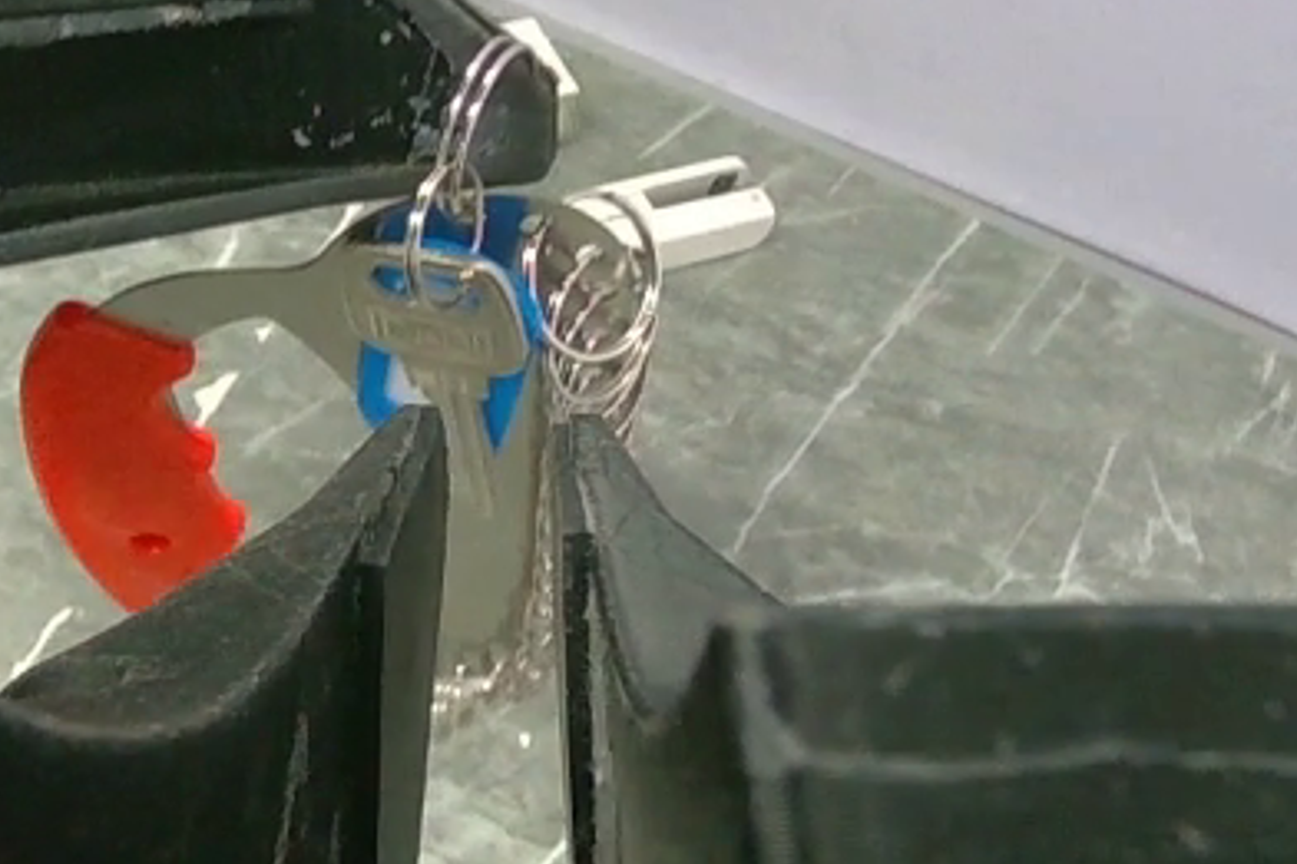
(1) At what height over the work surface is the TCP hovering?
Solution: 0.315 m
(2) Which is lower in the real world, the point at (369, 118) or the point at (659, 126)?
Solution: the point at (659, 126)
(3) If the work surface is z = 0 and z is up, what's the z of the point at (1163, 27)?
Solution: 0.122 m
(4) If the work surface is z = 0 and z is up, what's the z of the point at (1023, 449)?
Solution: 0.000 m
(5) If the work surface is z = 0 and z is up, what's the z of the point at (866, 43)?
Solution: 0.048 m
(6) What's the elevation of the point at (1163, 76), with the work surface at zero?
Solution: 0.098 m
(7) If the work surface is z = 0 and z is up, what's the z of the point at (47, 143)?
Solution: 0.327 m
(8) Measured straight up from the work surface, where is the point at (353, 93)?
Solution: 0.331 m
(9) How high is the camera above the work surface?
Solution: 0.438 m
